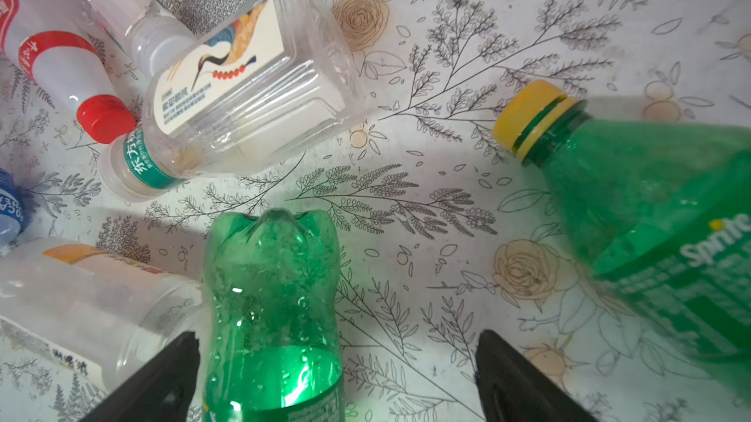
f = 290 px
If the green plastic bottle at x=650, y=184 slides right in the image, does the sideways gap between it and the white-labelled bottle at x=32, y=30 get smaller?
No.
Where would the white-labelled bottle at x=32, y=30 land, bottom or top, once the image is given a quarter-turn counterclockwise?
Bottom.
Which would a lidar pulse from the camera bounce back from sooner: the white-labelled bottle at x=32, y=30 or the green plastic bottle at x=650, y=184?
The green plastic bottle.
